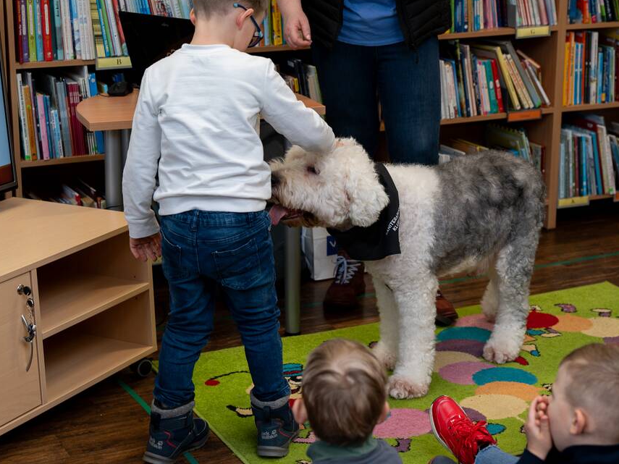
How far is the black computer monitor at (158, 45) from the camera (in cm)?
290.6
